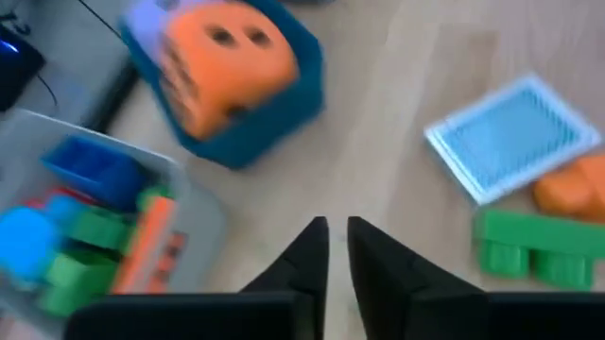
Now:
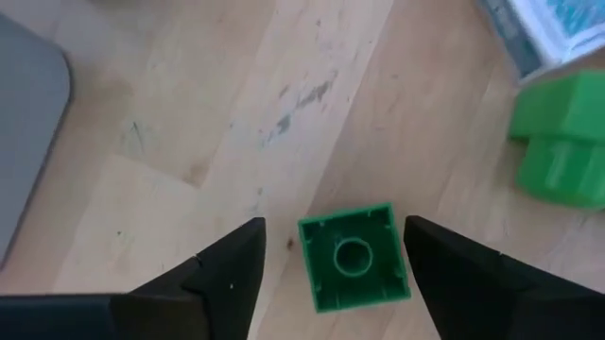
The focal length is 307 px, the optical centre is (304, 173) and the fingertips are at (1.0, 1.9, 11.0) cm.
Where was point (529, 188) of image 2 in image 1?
[484, 269]
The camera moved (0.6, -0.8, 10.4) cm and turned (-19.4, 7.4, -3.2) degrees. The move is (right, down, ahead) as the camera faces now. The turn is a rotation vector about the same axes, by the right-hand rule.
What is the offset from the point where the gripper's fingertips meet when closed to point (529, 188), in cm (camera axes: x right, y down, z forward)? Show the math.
Same point in image 1: (484, 269)
Lens distortion: small
Without the rotation = (484, 269) rotated by (19.4, -7.4, 3.2) degrees = (425, 167)
Shift in x = 425 - 529 = -104 px
Pixels from centre = 425 - 304 = 121 px
Depth = (focal length × move right - pixels from centre × move ahead) / shift = (307 × 0.6 - 121 × 10.4) / (-104) = (184.2 - 1258.4) / (-104) = -1074.2 / (-104) = 10.3 cm
Right of the camera = (x - centre x) × depth / focal length = (529 - 304) × 10.3 / 307 = 7.5 cm
Down from the camera = (y - centre y) × depth / focal length = (188 - 173) × 10.3 / 307 = 0.5 cm
From the fingertips = (right, down, depth) - fingertips = (7.5, 0.5, 10.3) - (1.0, 1.9, 11.0) = (6.5, -1.4, -0.7) cm
Would closing now pinch that exact spot? no
